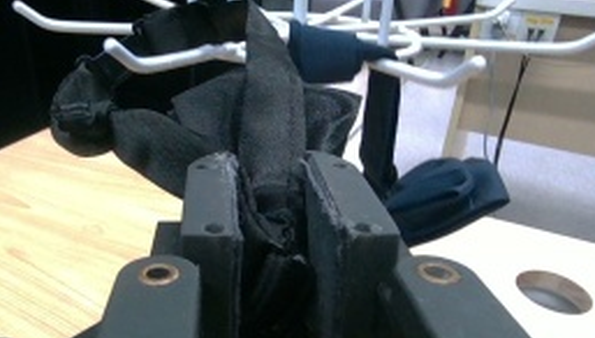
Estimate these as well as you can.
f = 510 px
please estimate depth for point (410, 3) about 321.3 cm
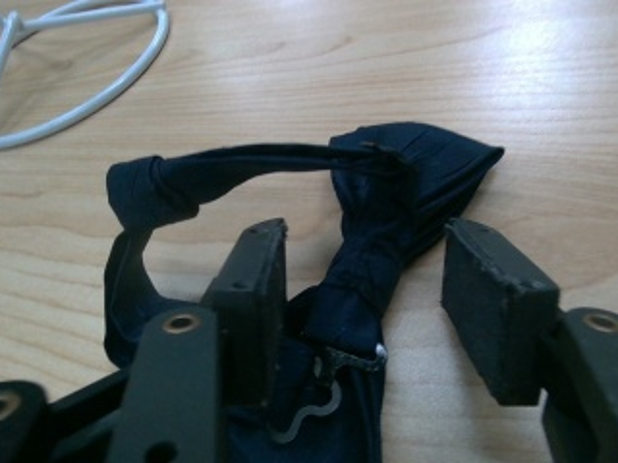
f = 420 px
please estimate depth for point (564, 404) about 6.2 cm
